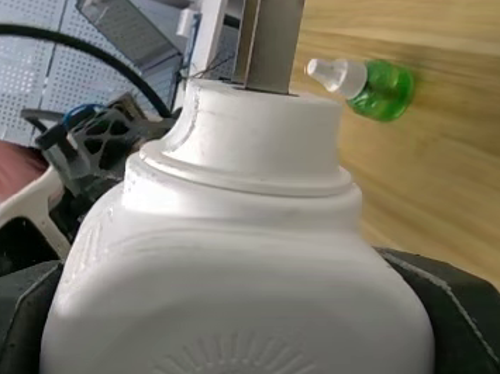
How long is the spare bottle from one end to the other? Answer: About 8.4 centimetres
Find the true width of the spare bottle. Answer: About 3.7 centimetres
